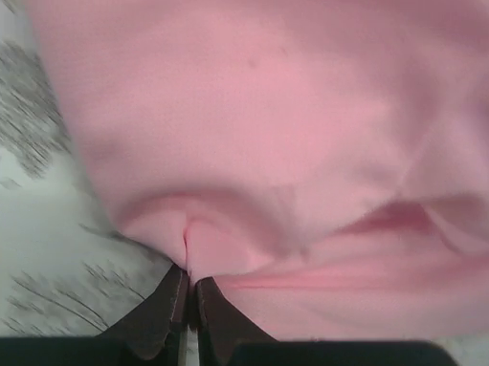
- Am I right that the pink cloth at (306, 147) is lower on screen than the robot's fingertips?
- No.
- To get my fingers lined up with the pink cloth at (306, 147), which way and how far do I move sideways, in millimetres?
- My estimate is 41 mm to the right.
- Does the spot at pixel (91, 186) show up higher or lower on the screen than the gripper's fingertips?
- The spot at pixel (91, 186) is higher in the photo.
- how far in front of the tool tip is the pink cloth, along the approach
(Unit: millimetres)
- That'd be 25 mm.
